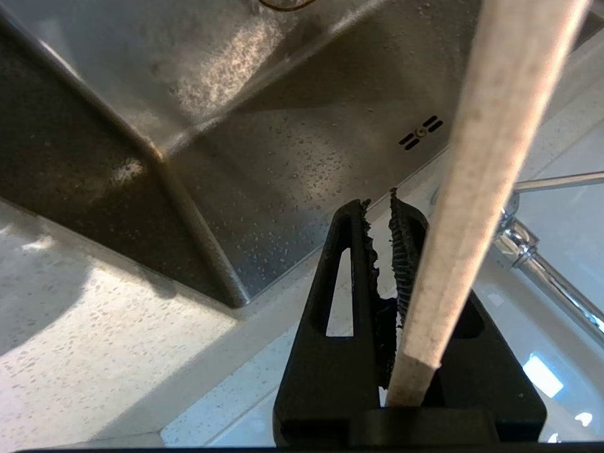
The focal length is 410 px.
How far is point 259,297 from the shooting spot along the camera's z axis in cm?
38.9

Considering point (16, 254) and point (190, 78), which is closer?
point (16, 254)

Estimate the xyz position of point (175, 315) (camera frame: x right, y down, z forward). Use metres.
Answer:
(-0.089, 0.063, 0.295)

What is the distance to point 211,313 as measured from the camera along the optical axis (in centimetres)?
32.7

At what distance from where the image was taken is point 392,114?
42.0 centimetres

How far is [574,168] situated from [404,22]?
0.27 metres

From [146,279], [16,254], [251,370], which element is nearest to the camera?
[16,254]

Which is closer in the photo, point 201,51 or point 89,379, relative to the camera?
point 89,379

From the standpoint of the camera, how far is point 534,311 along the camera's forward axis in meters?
0.42

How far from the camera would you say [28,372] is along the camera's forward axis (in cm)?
24.3

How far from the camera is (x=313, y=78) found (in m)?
0.44

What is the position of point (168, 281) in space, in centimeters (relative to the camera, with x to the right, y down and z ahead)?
(-8.9, 3.7, 27.8)

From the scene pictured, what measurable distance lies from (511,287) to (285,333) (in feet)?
0.85

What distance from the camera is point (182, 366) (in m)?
0.36

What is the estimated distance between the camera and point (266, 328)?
0.42 metres

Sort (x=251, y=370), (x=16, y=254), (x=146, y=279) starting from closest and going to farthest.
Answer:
(x=16, y=254) < (x=146, y=279) < (x=251, y=370)

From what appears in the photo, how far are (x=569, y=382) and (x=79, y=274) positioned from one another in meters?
0.45

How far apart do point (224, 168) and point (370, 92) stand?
0.18 metres

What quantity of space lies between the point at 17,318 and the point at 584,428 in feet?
1.58

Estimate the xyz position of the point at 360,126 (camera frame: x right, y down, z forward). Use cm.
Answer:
(6.1, -10.5, 42.2)

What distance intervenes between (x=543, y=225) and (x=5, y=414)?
51.6cm

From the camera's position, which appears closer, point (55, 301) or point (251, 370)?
point (55, 301)

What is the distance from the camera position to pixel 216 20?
1.229ft
